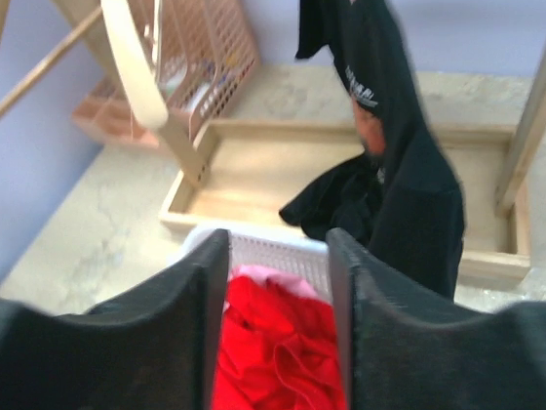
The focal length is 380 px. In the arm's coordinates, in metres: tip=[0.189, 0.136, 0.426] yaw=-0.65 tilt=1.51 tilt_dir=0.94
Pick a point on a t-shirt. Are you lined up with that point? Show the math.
T-shirt: pixel (402, 171)
Spot straight below the gripper: (365, 393)
Error right in the image ≈ 0.057 m
Error up in the image ≈ 0.065 m
Image right, in the arm's axes = (cos(yaw), sin(yaw)) = (cos(-0.65), sin(-0.65)) = (0.796, -0.605)
Image up, in the arm's axes = (-sin(yaw), cos(yaw)) = (0.605, 0.796)
Move = error right × image right + error up × image up = 0.057 × (0.796, -0.605) + 0.065 × (0.605, 0.796) = (0.085, 0.017) m
New position = tip + move = (0.189, 0.136) + (0.085, 0.017) = (0.274, 0.153) m
Length of the move = √(0.085² + 0.017²) = 0.087 m
Lined up (within 0.02 m)? 0.087 ≥ 0.02, so no
